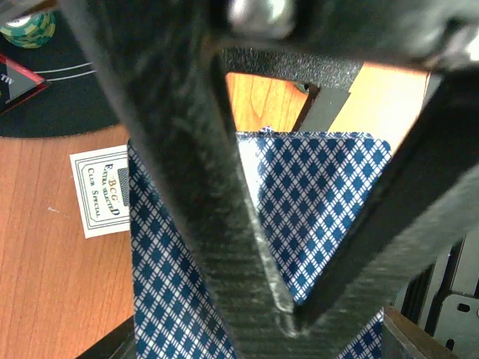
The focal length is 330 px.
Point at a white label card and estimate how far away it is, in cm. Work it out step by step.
Position in the image: (99, 192)
Endpoints: (97, 150), (113, 233)
Apparent size = √((113 - 97)² + (233 - 150)²) = 85 px
True size ≈ 6.4 cm
Distance = focal length · true size / apparent size = 330 · 6.4 / 85 = 24.8 cm
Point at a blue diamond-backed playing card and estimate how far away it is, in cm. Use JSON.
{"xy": [323, 202], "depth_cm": 7.8}
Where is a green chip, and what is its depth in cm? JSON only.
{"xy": [29, 29], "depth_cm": 24.2}
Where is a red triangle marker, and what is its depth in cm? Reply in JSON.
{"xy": [17, 80], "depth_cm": 25.6}
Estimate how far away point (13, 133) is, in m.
0.265
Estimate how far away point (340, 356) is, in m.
0.080
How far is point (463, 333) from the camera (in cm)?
26.3
